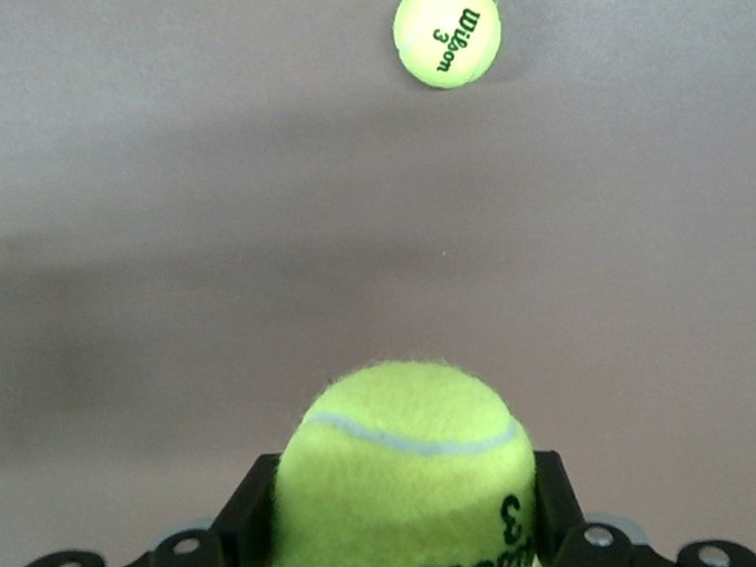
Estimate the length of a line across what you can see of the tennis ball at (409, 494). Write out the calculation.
True size ≈ 5.9 cm
Endpoints: (274, 494), (533, 494)
Size in pixels = 533 - 274 = 259 px
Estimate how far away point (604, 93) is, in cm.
41.6
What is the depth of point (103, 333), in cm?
52.2
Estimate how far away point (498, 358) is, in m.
0.491
